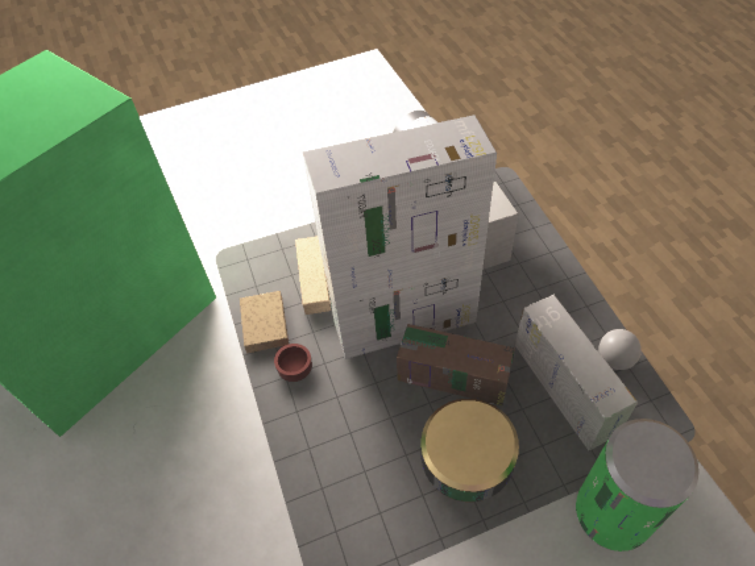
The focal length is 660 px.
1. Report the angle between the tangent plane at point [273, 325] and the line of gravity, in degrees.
90
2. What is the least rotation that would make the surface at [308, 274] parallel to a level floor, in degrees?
0
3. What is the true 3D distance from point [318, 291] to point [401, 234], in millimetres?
180
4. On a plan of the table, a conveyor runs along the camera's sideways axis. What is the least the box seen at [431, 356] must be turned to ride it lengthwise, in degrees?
17
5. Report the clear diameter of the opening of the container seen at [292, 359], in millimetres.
29
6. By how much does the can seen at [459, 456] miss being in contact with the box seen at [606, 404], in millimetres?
58
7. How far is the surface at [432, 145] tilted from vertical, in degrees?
90
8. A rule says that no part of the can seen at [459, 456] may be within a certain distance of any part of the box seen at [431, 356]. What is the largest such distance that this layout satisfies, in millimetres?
15
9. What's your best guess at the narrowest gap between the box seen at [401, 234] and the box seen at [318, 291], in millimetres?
14
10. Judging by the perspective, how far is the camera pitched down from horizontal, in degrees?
53
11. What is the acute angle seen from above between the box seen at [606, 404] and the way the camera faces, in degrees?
21
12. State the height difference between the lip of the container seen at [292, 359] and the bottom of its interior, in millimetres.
11
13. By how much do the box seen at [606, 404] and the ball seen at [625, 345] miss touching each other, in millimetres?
27
